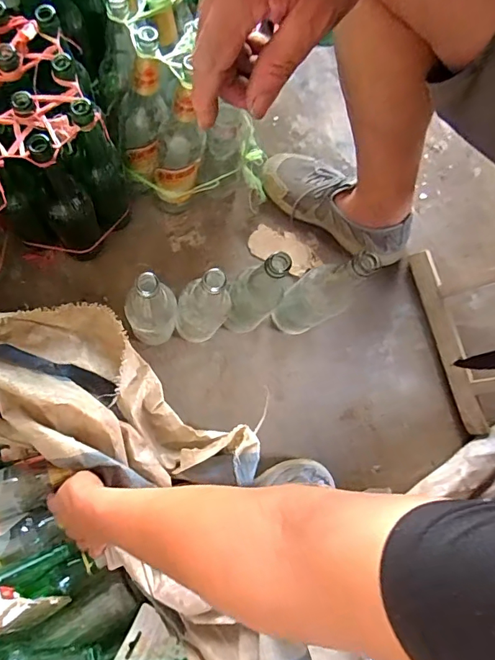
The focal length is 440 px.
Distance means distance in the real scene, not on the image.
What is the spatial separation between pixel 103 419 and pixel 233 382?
0.246 metres

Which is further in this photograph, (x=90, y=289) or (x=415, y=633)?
(x=90, y=289)

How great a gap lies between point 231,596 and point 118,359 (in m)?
0.445

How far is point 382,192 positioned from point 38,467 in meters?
0.654

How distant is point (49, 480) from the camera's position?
24.26 inches

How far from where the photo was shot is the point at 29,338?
593 mm

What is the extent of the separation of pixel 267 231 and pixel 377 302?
0.740ft

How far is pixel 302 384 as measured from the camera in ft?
2.497

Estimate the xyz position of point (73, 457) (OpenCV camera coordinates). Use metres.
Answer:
(-0.234, 0.170, 0.534)

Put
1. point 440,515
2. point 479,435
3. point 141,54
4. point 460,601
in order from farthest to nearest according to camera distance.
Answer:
1. point 479,435
2. point 141,54
3. point 440,515
4. point 460,601

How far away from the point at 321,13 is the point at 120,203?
1.603 ft

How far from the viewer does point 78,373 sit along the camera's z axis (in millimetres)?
650

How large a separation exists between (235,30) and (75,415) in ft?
1.562

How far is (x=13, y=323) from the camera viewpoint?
58.2 cm

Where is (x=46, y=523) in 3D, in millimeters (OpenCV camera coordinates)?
(-306, 291, 599)

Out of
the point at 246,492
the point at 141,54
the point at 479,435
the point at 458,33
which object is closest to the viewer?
the point at 246,492

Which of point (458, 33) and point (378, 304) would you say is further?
point (378, 304)

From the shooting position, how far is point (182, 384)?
71.9 centimetres

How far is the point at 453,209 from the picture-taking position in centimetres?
91.8

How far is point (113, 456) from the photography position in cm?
55.7

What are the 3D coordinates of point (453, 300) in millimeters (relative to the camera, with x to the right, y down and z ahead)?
(338, -50, 869)

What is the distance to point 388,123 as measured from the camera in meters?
0.524

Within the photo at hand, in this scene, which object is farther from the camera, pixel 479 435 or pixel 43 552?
pixel 479 435
